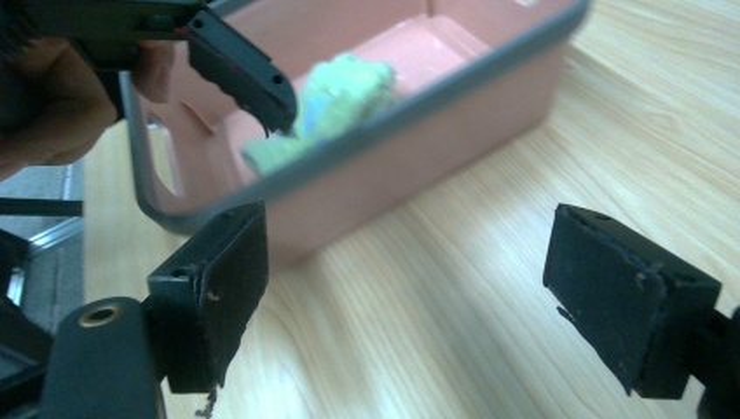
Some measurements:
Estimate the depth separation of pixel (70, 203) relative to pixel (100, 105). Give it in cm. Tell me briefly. Relative to pixel (100, 105), pixel (70, 203) is further back by 103.4 centimetres.
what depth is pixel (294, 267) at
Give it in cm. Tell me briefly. Pixel (294, 267) appears at a camera distance of 25.0 centimetres.
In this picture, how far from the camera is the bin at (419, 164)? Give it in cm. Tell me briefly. Measured from the camera, the bin at (419, 164) is 22.9 centimetres away.
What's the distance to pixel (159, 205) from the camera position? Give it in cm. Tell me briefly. In camera coordinates, pixel (159, 205) has a depth of 19.1 centimetres.
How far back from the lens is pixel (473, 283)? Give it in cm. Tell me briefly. The z-distance from the camera to pixel (473, 283) is 21.7 centimetres.
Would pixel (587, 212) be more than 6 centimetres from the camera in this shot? Yep.
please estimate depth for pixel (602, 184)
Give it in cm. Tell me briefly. Pixel (602, 184) is at a depth of 22.9 centimetres.
